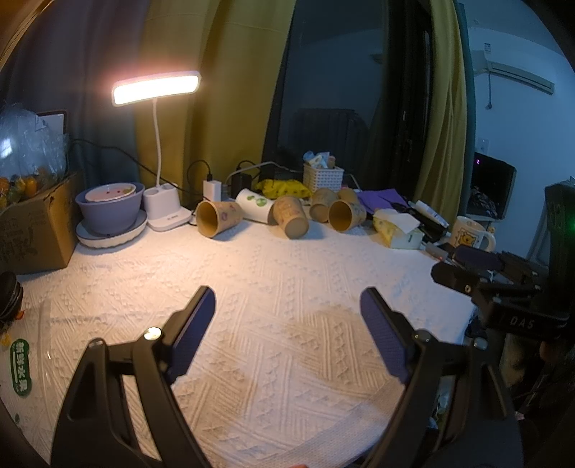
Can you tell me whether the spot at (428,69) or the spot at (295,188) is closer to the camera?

spot at (295,188)

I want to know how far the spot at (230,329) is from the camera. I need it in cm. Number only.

23.2

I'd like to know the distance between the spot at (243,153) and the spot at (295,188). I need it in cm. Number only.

17.5

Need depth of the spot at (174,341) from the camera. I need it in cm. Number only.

6.8

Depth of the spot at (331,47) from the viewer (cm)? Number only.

62.6

